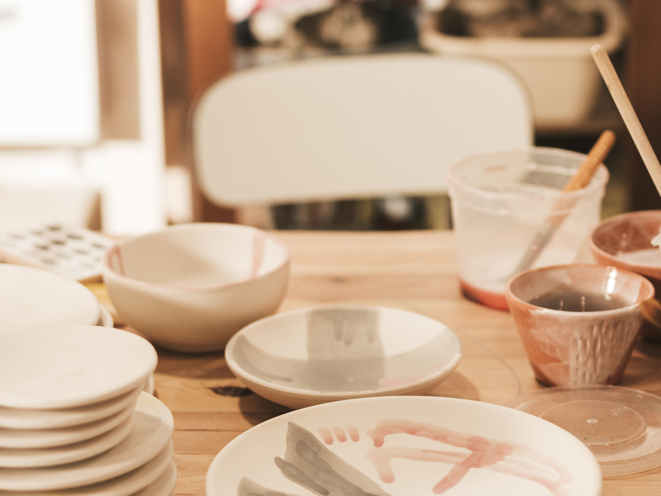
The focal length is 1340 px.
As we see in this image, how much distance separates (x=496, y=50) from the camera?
1726mm

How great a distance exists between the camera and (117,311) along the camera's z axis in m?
0.94

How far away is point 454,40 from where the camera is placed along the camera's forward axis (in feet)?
5.72

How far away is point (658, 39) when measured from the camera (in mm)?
1723

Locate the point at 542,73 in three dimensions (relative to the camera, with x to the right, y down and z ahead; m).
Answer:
(0.28, -0.23, 1.74)

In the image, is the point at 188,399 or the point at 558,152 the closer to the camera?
the point at 188,399

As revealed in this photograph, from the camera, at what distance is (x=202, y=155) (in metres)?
1.46

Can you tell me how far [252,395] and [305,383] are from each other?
4cm

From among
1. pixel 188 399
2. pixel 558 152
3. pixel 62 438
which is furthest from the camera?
pixel 558 152

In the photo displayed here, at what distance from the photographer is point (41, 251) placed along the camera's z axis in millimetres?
1066

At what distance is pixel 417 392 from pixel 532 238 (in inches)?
8.2

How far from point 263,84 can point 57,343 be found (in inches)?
31.6

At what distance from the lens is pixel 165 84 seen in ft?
6.55

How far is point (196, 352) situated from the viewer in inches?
36.8

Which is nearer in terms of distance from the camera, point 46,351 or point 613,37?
point 46,351

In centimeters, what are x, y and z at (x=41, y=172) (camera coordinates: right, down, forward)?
(-49, -13, 231)

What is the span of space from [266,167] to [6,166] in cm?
97

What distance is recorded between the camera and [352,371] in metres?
0.87

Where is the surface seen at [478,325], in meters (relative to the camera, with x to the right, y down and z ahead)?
(0.11, 0.06, 0.96)

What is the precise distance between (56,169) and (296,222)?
574 millimetres

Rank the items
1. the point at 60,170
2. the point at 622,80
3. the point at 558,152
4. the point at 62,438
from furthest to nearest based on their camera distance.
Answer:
the point at 60,170 → the point at 622,80 → the point at 558,152 → the point at 62,438

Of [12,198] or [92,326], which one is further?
[12,198]

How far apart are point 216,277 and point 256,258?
32 mm
